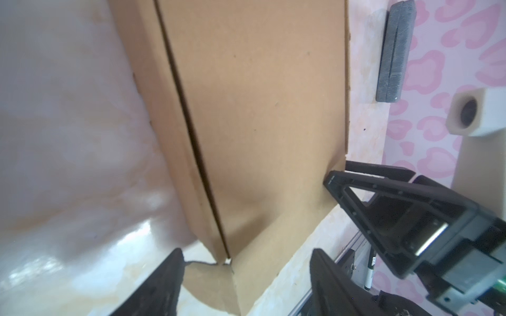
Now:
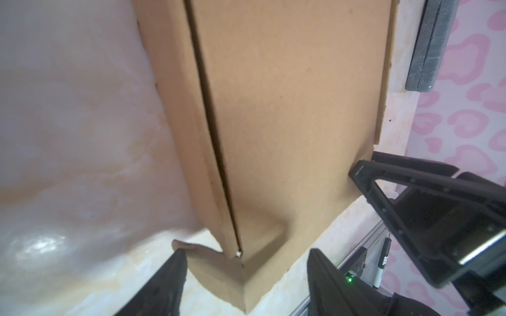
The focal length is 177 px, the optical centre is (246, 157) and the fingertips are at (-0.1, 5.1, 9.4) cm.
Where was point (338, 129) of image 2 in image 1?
[308, 147]
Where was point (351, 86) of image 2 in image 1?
[316, 111]
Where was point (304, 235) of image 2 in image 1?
[289, 241]
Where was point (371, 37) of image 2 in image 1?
[330, 70]
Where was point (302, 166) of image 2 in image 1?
[278, 181]
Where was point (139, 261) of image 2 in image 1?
[137, 276]
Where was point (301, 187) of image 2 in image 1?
[278, 198]
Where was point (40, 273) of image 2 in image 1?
[49, 292]
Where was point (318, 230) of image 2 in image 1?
[303, 235]
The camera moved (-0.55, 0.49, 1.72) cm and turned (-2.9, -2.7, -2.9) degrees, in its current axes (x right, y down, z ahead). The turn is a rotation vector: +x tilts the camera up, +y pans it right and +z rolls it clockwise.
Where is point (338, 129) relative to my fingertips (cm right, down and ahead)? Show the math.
In image 1: (308, 147)
Lens distortion: small
Without the rotation = (308, 147) rotated by (2.9, 2.7, 2.9) degrees = (318, 141)
Parallax in x = 318 − 338 = -20 px
Pixels from centre = 318 − 246 = 72 px
Depth = (focal length × move right − pixels from centre × move ahead) ÷ parallax = (177 × (-0.55) − 72 × 1.72) ÷ (-20) = (-97.35 − 123.84) ÷ (-20) = -221.19 ÷ (-20) = 11.1 cm
Right of the camera ≈ 5.8 cm
Down from the camera ≈ -1.6 cm
Offset = (right, down, depth) − fingertips = (5.8, -1.6, 11.1) − (-0.1, 5.1, 9.4) = (5.9, -6.7, 1.7) cm
Between the fingers? no
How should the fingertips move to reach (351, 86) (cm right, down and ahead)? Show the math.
In image 1: (316, 111)
Lens distortion: small
Without the rotation = (316, 111) rotated by (2.9, 2.7, 2.9) degrees = (329, 104)
Parallax in x = 329 − 351 = -22 px
Pixels from centre = 329 − 246 = 83 px
Depth = (focal length × move right − pixels from centre × move ahead) ÷ parallax = (177 × (-0.55) − 83 × 1.72) ÷ (-22) = (-97.35 − 142.76) ÷ (-22) = -240.11 ÷ (-22) = 10.9 cm
Right of the camera ≈ 6.5 cm
Down from the camera ≈ -4.1 cm
Offset = (right, down, depth) − fingertips = (6.5, -4.1, 10.9) − (-0.1, 5.1, 9.4) = (6.6, -9.2, 1.5) cm
Between the fingers? no
